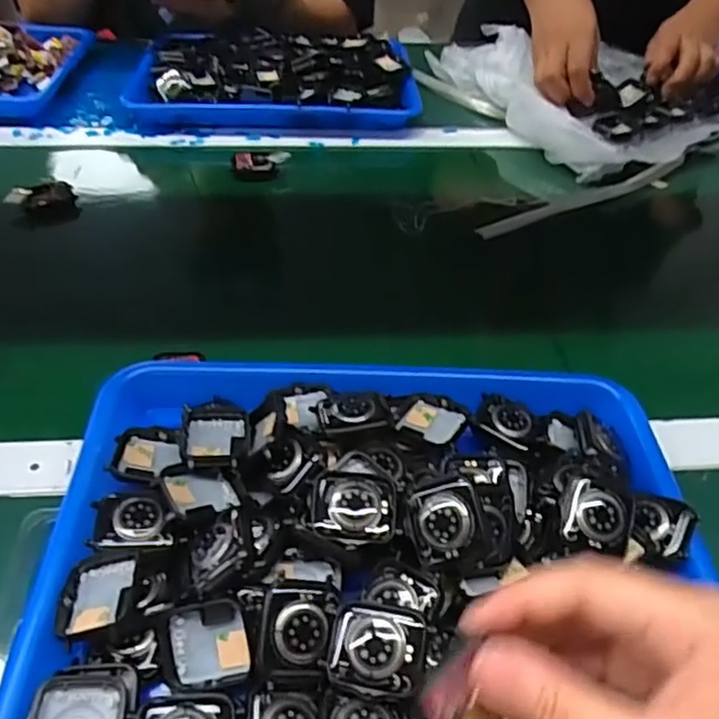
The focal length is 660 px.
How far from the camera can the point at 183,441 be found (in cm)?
35.8

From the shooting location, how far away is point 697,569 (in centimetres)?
32.8

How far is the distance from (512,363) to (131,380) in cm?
103.3

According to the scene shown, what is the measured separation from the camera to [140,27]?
95.7cm

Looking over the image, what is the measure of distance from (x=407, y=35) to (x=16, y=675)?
2.361m

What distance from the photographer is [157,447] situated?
0.374 metres

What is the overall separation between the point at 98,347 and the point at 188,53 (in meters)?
1.235

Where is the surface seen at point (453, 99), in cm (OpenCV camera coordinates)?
(11.7, -32.2, 81.8)

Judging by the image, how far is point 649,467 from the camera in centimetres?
38.0

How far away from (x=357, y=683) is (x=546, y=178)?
588mm

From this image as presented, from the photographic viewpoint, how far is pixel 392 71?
786 millimetres

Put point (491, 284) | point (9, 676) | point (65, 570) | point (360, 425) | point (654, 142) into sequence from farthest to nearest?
1. point (491, 284)
2. point (654, 142)
3. point (360, 425)
4. point (65, 570)
5. point (9, 676)

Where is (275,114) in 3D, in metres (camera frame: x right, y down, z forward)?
(-0.093, -0.269, 0.726)

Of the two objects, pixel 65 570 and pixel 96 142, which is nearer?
pixel 65 570

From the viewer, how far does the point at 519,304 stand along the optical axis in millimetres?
1342

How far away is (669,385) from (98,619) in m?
0.988

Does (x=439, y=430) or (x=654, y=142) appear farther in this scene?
(x=654, y=142)

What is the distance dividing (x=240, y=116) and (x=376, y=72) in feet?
0.574

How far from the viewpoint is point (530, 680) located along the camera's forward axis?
20.5cm

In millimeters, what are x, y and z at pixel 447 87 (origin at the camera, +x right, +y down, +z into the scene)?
(110, -340, 827)

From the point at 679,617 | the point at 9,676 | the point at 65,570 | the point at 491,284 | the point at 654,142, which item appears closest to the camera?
the point at 679,617

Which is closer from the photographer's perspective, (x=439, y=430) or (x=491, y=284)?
(x=439, y=430)

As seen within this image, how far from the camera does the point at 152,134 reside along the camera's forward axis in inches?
29.24
